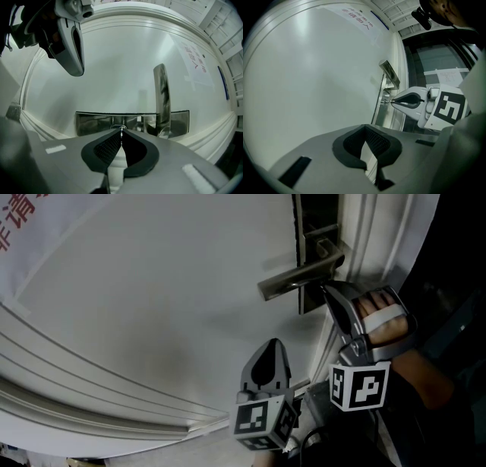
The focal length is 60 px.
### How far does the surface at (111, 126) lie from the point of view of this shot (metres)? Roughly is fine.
0.14 metres

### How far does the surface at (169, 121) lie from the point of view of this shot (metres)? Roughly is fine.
0.07 metres

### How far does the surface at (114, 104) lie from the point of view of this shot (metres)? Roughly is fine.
0.16 metres

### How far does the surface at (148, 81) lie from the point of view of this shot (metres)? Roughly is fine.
0.16 metres

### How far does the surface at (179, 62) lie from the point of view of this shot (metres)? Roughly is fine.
0.16 metres

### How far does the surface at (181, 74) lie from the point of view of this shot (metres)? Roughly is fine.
0.15 metres

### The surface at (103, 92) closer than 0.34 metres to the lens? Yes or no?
yes

